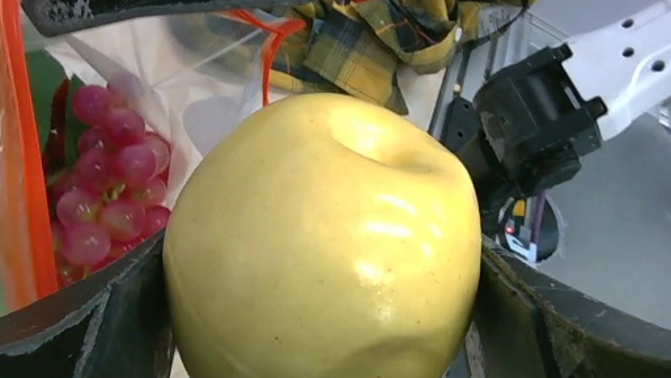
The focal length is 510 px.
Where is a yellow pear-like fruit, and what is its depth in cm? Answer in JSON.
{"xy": [321, 251], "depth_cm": 9.0}
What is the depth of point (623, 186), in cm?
55.2
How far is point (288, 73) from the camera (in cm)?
45.7
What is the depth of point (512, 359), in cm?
9.8
